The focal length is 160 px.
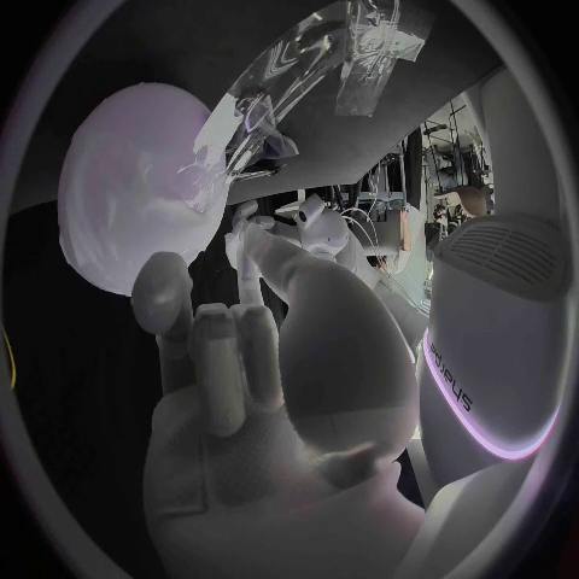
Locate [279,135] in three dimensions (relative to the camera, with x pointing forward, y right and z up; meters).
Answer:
(0.214, -0.010, 0.194)

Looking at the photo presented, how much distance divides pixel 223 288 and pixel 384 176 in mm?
1743

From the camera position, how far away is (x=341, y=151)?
31.1 centimetres

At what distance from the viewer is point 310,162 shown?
0.37 metres

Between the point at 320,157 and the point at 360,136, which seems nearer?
the point at 360,136

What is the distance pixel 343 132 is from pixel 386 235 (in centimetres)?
127.7

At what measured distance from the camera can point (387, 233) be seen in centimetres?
122.7

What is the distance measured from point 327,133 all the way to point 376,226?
1275mm

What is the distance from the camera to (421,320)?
1.140 ft

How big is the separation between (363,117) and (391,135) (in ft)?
0.29

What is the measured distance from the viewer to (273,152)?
24.8 cm

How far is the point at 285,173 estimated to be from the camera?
0.43 metres

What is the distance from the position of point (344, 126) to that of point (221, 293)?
1187 mm

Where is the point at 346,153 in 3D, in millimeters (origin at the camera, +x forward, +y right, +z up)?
(322, 146, 259)

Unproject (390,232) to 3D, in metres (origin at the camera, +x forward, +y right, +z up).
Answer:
(1.218, 0.915, 0.398)

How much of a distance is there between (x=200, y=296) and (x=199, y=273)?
122 mm

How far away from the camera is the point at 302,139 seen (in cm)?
25.7

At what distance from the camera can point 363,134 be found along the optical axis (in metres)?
0.23

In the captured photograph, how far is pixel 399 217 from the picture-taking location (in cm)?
116.8
